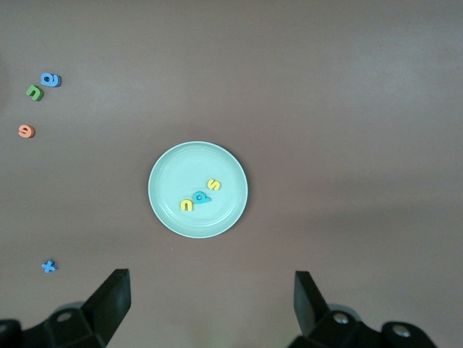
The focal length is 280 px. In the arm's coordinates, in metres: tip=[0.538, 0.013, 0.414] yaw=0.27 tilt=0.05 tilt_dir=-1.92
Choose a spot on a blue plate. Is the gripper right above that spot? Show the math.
Blue plate: at (182, 172)
Spot straight below the gripper: (231, 173)
Offset right in the image ≈ -0.101 m
Offset up in the image ≈ 0.002 m
Image right, in the arm's axes = (cos(yaw), sin(yaw)) = (cos(0.27), sin(0.27)) = (0.964, 0.267)
Image up, in the arm's axes = (-sin(yaw), cos(yaw)) = (-0.267, 0.964)
Move = offset right × image right + offset up × image up = -0.101 × (0.964, 0.267) + 0.002 × (-0.267, 0.964) = (-0.098, -0.025) m
Target = tip + move = (0.538, 0.013) + (-0.098, -0.025) = (0.440, -0.012) m
Distance to move = √((-0.098)² + (-0.025)²) = 0.101 m
Lined up (within 0.02 m)? 0.101 ≥ 0.02, so no
